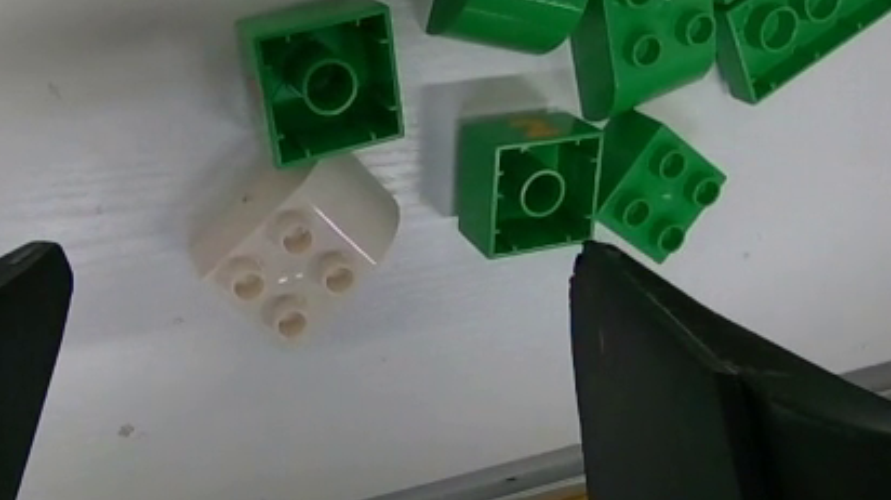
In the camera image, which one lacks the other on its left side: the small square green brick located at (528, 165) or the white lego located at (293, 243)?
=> The white lego.
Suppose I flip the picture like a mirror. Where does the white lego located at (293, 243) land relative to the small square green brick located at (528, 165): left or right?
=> Right.
